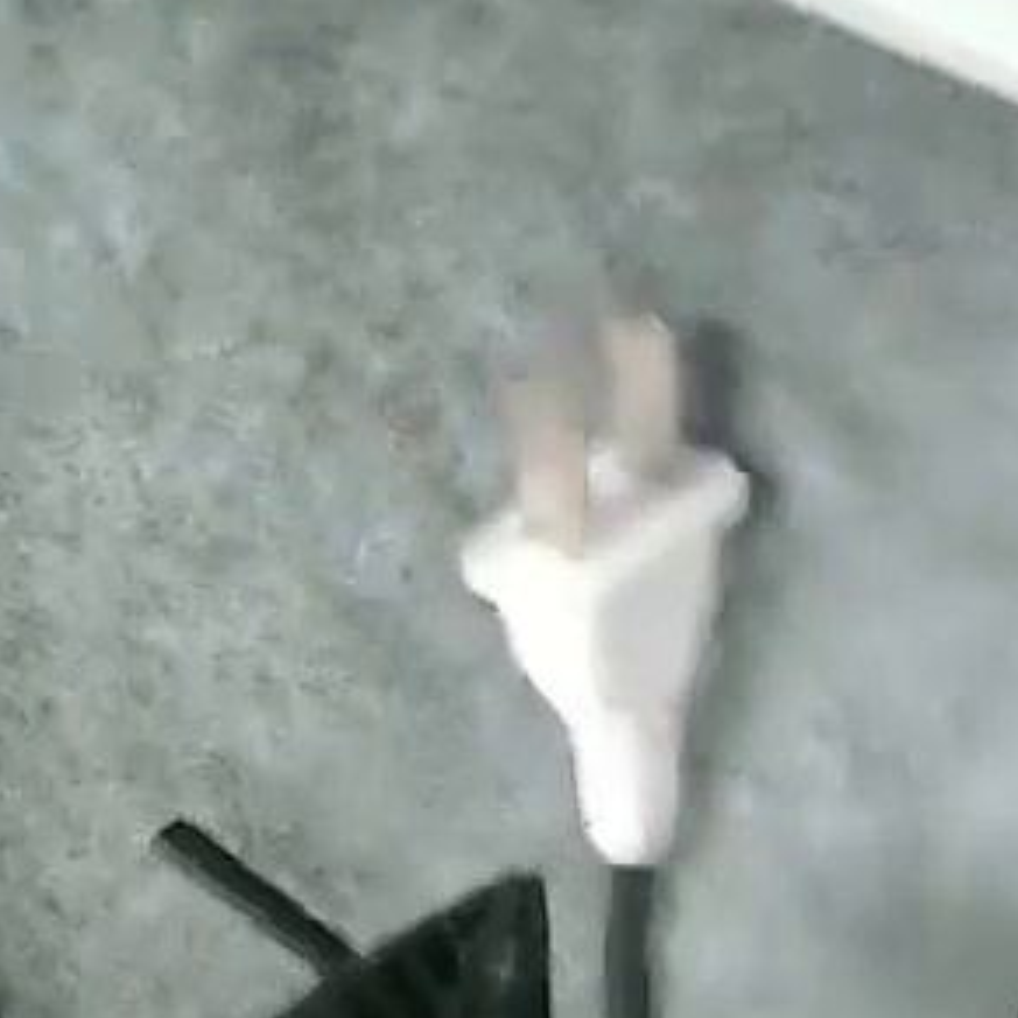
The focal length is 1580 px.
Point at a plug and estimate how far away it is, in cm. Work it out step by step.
Location: (596, 568)
Edges: (461, 554), (714, 610)
Size in the image = √((714 - 461)² + (610 - 554)²) = 259 px
Physical size ≈ 2.7 cm
Distance = focal length · physical size / size in the image = 1580 · 2.7 / 259 = 16.5 cm
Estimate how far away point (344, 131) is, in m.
0.152
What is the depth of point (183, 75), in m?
0.157
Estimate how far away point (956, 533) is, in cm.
15.2
